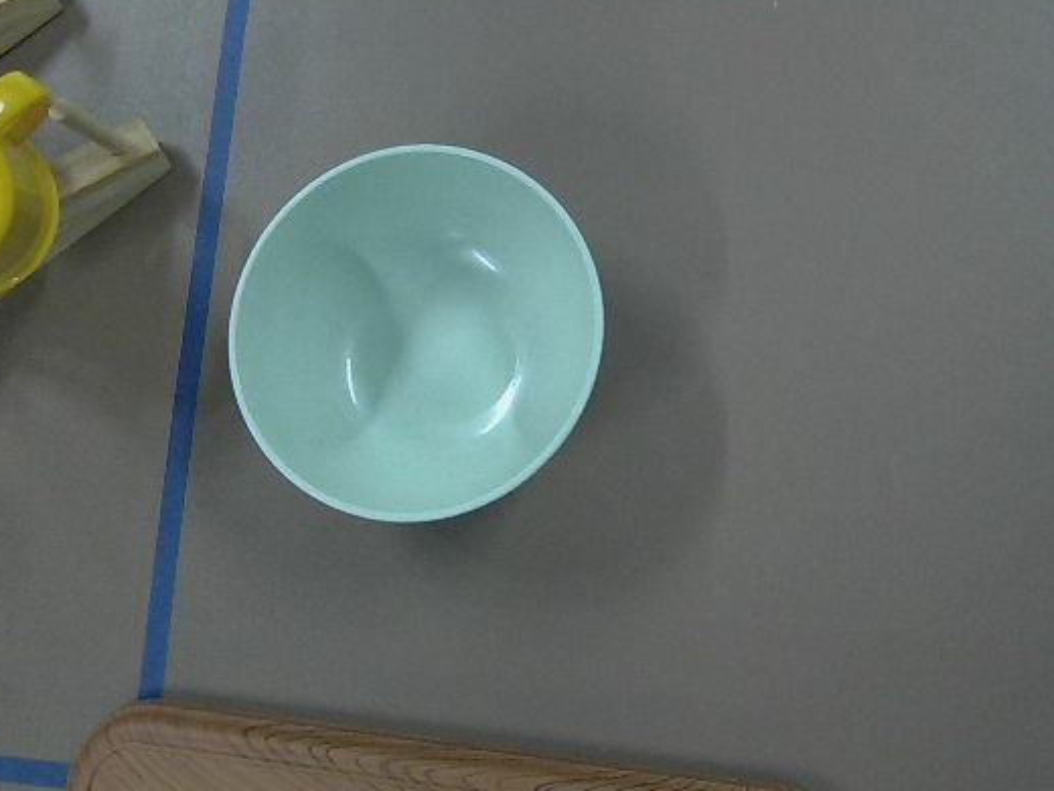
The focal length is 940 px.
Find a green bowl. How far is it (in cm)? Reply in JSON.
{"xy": [416, 317], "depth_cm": 37.9}
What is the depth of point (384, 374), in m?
0.38
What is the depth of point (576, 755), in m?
0.35
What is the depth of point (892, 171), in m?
0.38
